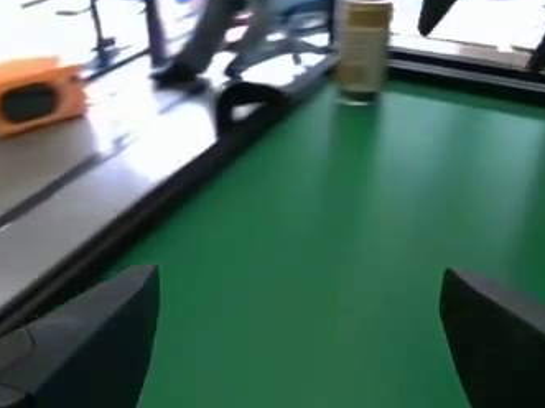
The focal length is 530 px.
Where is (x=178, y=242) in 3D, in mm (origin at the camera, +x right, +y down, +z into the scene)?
(-70, 28, 392)

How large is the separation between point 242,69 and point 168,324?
2.454 metres

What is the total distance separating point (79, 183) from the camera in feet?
6.465

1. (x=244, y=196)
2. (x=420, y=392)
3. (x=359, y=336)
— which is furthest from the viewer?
(x=244, y=196)

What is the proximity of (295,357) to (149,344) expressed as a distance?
0.220 meters

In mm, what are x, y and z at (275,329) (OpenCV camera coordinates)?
(2, 76, 323)

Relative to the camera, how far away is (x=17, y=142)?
2.236 metres

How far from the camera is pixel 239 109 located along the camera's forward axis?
555 mm

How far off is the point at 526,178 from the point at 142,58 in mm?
2857

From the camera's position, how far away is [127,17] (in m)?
3.211

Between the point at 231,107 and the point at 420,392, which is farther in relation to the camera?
the point at 231,107

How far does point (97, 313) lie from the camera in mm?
79

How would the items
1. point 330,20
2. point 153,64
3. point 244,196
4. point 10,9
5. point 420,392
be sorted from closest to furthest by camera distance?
point 420,392
point 244,196
point 330,20
point 153,64
point 10,9

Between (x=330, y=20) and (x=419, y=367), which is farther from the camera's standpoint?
(x=330, y=20)

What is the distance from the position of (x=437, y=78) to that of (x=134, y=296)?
0.602 metres

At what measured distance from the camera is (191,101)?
257.1 centimetres

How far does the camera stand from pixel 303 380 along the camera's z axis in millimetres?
295

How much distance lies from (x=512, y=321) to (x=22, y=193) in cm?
207.0

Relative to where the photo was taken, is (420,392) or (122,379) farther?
(420,392)

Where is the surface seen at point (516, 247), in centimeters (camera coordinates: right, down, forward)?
(17.4, 3.1, 38.7)

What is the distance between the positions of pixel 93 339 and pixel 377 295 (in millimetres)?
294

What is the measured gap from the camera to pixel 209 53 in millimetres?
2715

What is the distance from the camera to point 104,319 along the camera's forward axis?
7.7 cm
